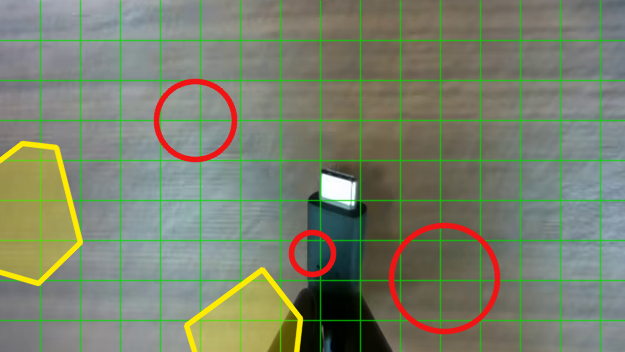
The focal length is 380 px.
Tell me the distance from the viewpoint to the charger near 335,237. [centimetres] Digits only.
8.2

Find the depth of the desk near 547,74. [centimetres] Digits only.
6.6

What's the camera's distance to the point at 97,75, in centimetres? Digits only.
7.9

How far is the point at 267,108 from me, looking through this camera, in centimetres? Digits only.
7.7

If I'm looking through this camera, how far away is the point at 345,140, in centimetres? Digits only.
7.9

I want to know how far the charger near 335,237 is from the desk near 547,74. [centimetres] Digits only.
5.1

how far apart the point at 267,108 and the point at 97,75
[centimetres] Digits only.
3.5

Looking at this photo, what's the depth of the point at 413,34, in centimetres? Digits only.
6.6

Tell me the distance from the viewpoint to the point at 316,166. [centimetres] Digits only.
8.3

